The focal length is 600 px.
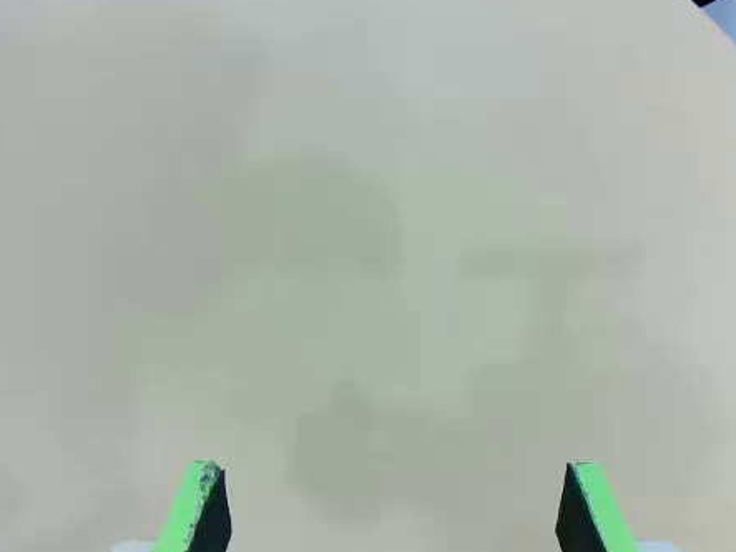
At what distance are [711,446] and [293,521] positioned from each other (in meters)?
0.211

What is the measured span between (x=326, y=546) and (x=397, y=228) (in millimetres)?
139

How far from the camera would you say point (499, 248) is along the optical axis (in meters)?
0.264

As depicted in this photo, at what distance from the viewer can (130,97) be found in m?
0.252

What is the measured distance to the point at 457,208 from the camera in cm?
26.4

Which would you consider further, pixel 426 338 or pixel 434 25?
pixel 434 25

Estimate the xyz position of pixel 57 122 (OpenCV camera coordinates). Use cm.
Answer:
(-14.3, -7.1, 24.5)

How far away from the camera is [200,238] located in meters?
0.246

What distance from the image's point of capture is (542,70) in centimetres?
28.3

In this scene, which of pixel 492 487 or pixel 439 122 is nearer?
pixel 492 487

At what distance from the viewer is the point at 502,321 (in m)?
0.259

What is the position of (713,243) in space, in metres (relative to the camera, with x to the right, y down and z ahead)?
(0.183, -0.019, 0.283)

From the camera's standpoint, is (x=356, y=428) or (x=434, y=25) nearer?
(x=356, y=428)

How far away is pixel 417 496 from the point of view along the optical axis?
241 mm

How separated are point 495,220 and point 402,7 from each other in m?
0.116

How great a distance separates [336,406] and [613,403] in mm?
129

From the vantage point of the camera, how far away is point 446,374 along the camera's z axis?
0.825ft

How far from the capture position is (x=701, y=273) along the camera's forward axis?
0.914 feet

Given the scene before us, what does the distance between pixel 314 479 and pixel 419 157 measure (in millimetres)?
147

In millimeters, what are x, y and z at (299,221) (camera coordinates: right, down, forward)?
(-29, -23, 253)

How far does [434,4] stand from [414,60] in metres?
0.037
